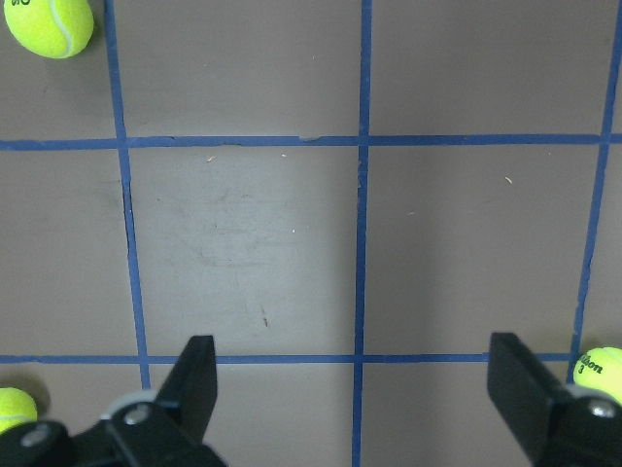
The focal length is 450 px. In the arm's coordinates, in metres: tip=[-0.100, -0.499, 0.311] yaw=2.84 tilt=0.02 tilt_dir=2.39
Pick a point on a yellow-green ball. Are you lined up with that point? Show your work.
Yellow-green ball: pixel (52, 28)
Where the gripper would land: (331, 204)
Gap right in the picture: about -0.231 m
Gap up in the picture: about 0.160 m
Picture right, in the arm's axes = (cos(yaw), sin(yaw)) = (cos(2.84), sin(2.84)) = (-0.955, 0.297)
Picture up, in the arm's axes = (-sin(yaw), cos(yaw)) = (-0.297, -0.955)
Move = gap right * picture right + gap up * picture up = -0.231 * (-0.955, 0.297) + 0.160 * (-0.297, -0.955) = (0.173, -0.221) m
New position = tip + move = (-0.100, -0.499) + (0.173, -0.221) = (0.073, -0.720) m
Length of the move = sqrt(0.173^2 + (-0.221)^2) = 0.281 m
Lined up (within 0.02 m)? 0.281 >= 0.02, so no
